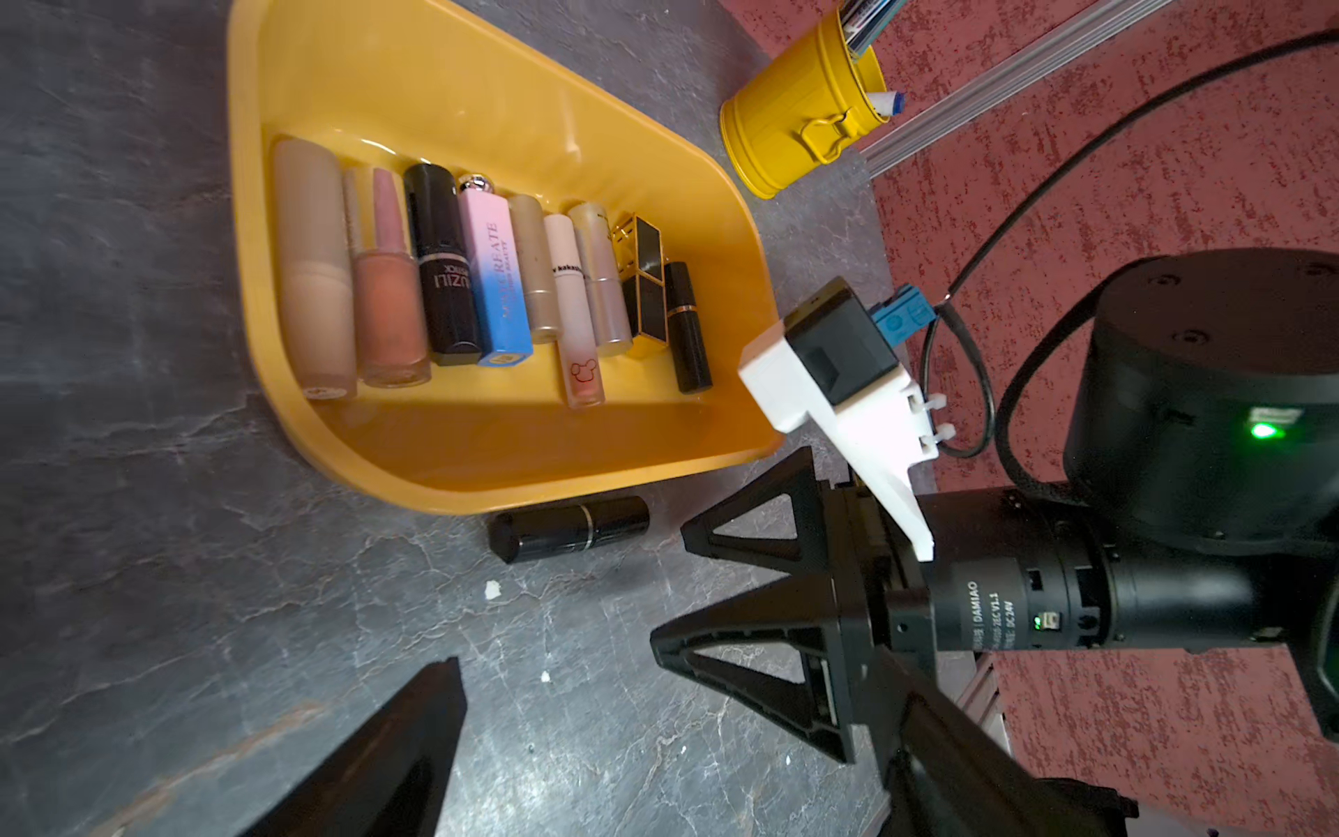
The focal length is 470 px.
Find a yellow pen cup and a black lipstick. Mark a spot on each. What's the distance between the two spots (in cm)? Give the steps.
Yellow pen cup: at (789, 137), depth ≈ 39.5 cm
Black lipstick: at (568, 529), depth ≈ 20.1 cm
Difference in the image plane ≈ 30.2 cm
Depth difference = 39.5 - 20.1 = 19.4 cm
Distance = sqrt(difference in the image plane^2 + depth difference^2) = sqrt(30.2^2 + 19.4^2) = 35.9 cm
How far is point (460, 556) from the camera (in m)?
0.191
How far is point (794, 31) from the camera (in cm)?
56.9
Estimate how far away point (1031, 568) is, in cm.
16.4
